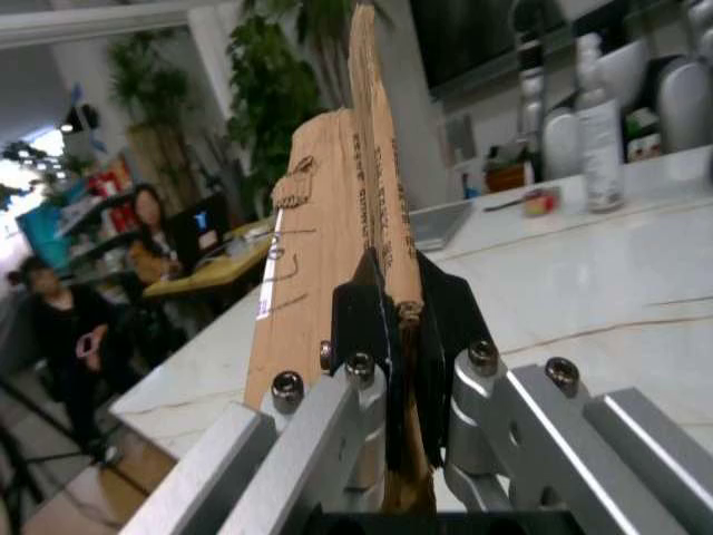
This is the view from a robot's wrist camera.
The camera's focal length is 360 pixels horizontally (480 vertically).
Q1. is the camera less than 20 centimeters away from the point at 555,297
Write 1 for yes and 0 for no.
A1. 0

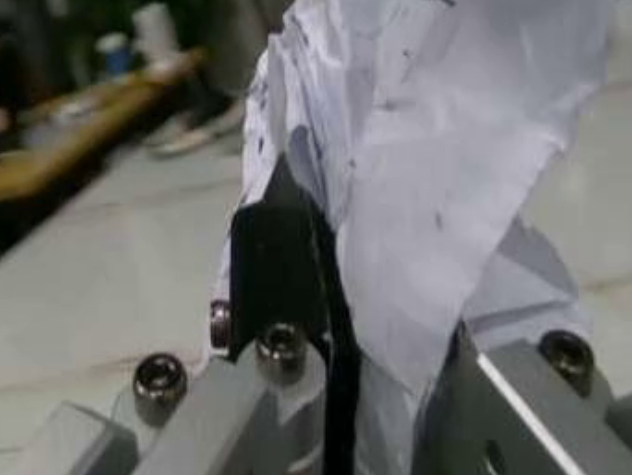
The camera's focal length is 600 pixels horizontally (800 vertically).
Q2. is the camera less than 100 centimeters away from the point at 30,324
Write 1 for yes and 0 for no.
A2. 1

